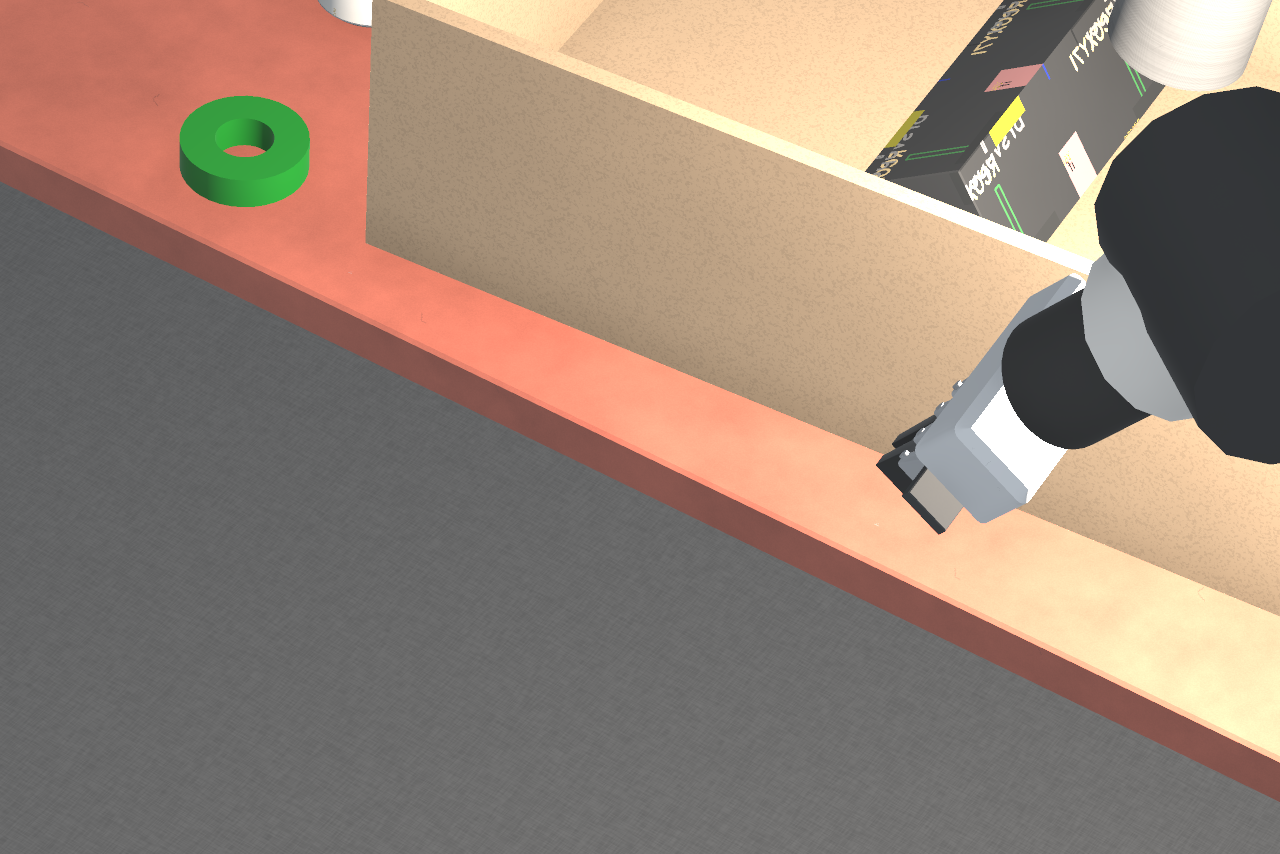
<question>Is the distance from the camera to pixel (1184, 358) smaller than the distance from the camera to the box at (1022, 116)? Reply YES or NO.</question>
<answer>YES</answer>
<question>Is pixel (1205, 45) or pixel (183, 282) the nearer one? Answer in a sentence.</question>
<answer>Of pixel (1205, 45) and pixel (183, 282), the shallower in depth is pixel (1205, 45).</answer>
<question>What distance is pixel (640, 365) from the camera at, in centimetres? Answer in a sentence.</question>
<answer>Along the camera's viewing axis, pixel (640, 365) is 293 cm out.</answer>
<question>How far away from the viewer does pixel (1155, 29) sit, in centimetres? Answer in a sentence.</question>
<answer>From the viewpoint of this photo, pixel (1155, 29) is 297 cm away.</answer>
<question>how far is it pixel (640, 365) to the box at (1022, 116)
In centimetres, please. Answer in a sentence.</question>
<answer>The real-world distance between pixel (640, 365) and the box at (1022, 116) is approximately 24 cm.</answer>
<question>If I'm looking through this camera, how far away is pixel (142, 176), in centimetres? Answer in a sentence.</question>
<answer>By my estimate, pixel (142, 176) is 302 cm from the camera.</answer>
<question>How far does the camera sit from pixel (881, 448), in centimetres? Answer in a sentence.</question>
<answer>In camera coordinates, pixel (881, 448) has a depth of 289 cm.</answer>
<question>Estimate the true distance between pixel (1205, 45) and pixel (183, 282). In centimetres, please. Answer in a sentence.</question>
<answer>The direct distance between pixel (1205, 45) and pixel (183, 282) works out to 118 cm.</answer>
